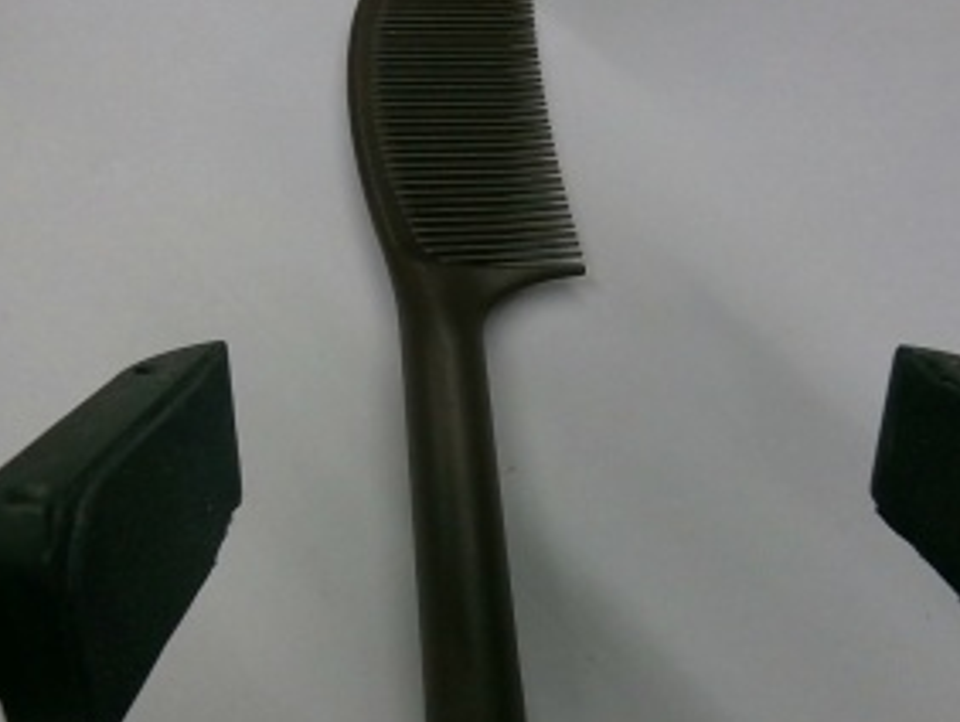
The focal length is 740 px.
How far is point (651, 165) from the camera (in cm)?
19.3
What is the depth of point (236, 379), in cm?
17.0
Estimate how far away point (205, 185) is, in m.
0.18
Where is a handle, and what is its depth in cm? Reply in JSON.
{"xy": [461, 563], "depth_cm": 14.9}
